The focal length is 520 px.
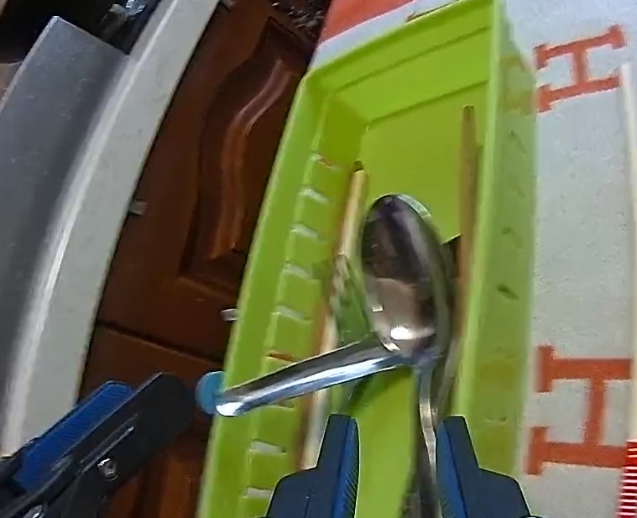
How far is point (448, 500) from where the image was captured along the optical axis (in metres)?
0.087

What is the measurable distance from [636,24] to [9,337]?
0.446m

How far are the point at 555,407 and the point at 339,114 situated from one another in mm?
193

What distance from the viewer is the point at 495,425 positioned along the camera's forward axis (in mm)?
145

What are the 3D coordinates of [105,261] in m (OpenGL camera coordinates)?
(-0.156, 0.001, -0.353)

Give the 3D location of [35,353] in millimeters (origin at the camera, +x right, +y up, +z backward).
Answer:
(-194, -58, -307)

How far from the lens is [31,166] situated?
374 millimetres

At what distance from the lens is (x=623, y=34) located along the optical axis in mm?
189

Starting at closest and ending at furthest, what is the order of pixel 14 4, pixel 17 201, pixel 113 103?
1. pixel 17 201
2. pixel 113 103
3. pixel 14 4

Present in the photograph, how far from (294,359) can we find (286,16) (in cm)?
44.7

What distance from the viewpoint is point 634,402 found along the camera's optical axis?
135mm

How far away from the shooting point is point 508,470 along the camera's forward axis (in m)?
0.152

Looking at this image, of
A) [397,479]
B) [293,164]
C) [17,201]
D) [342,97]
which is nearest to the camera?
[397,479]

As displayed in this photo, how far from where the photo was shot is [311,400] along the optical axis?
0.754 feet

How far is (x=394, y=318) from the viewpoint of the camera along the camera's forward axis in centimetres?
18.9

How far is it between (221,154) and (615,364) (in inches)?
15.70

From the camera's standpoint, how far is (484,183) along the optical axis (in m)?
0.154

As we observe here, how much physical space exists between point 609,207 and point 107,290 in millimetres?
338

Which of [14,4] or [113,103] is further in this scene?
[14,4]

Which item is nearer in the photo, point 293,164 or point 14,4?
point 293,164

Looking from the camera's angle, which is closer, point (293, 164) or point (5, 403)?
point (293, 164)

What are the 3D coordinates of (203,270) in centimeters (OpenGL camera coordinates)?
(-10.0, -0.9, -44.0)

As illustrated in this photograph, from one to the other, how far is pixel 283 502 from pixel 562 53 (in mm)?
223
